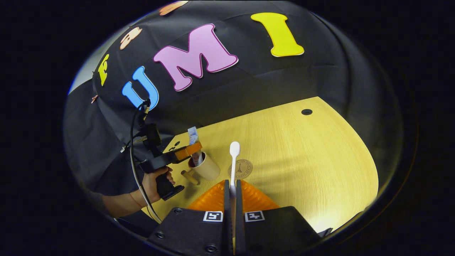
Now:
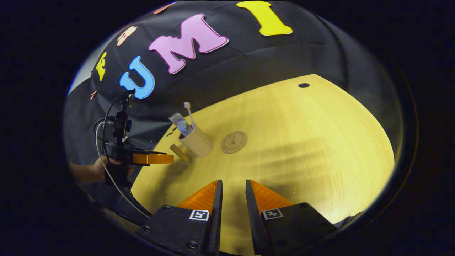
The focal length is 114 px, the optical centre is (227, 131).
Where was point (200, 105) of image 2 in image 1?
[204, 122]
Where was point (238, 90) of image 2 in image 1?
[242, 111]
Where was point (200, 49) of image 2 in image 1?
[208, 68]
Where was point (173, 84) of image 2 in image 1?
[178, 101]
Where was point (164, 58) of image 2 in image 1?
[170, 72]
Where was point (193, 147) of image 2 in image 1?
[201, 171]
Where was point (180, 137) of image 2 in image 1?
[190, 164]
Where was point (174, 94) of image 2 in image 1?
[178, 110]
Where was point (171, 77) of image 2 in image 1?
[176, 94]
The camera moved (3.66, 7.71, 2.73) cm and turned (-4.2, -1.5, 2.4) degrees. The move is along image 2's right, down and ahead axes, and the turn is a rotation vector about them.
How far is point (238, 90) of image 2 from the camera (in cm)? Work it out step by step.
In image 1: (242, 111)
Lens distortion: too large to triangulate
Estimated depth ≈ 59.8 cm
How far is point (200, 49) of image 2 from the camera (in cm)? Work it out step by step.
In image 1: (208, 68)
Lens distortion: too large to triangulate
Estimated depth ≈ 39.4 cm
